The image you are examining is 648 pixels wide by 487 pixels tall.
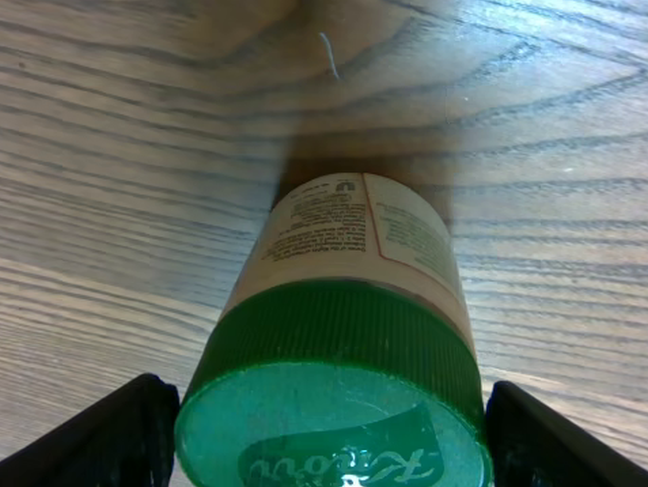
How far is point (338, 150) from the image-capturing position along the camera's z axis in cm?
14.1

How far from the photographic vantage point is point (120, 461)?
7.8cm

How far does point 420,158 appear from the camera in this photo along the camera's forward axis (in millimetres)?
139

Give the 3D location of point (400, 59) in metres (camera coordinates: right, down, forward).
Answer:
(0.022, -0.052, 0.125)

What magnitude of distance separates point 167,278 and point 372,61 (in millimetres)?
115

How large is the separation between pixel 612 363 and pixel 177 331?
18.0 cm

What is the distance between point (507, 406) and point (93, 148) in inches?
5.87

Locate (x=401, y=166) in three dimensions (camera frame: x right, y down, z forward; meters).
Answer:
(0.025, -0.025, 0.141)

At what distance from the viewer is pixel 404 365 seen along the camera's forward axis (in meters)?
0.078

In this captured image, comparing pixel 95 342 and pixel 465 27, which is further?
pixel 95 342

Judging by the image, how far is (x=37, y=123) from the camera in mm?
151

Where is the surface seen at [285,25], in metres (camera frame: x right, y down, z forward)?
(-0.011, -0.062, 0.124)

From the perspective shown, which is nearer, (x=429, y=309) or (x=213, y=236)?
(x=429, y=309)

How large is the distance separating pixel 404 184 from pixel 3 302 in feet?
0.615

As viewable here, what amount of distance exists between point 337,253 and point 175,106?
8.0 centimetres

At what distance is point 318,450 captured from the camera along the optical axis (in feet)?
0.276

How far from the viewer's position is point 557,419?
74 millimetres

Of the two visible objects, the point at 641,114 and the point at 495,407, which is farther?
the point at 641,114

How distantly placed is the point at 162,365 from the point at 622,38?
8.37 inches

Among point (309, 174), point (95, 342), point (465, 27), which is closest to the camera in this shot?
point (465, 27)

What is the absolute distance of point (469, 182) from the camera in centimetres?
14.1

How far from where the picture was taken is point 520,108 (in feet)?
0.417

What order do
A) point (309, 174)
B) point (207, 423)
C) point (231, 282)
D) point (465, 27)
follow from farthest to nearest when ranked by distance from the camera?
point (231, 282) > point (309, 174) > point (465, 27) > point (207, 423)
